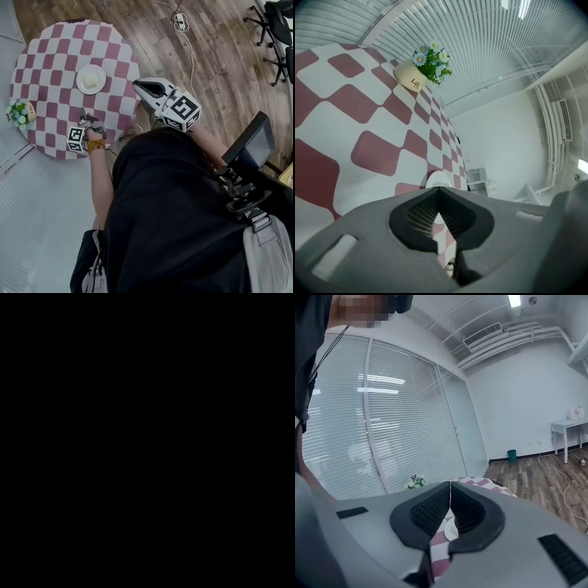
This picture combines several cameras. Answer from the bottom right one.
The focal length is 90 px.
Please give distance of the spot at (368, 410) from the spot at (517, 468). Use feet. A rough figure will do. Write numbers in words.
Answer:
Eight feet
What's the camera's distance to the spot at (368, 410) (feet)? A rough figure will do. Write numbers in words.
Answer:
Two feet
What is the distance between the camera and the spot at (464, 380) (feet)? A rough figure will do. Write numbers in words.
Answer:
Seven feet
For this image, determine the depth of the spot at (481, 368). Use feet. A rough figure will do. Write numbers in words.
Answer:
Seven feet
how far apart the spot at (481, 368) and the spot at (464, 380)
Use feet. A rough figure will do. Write numbers in words.
Answer:
Two feet
Let me check the distance from the spot at (488, 416) to the spot at (383, 445). Use feet. A rough figure will do. Write numbers in words.
Answer:
Eight feet
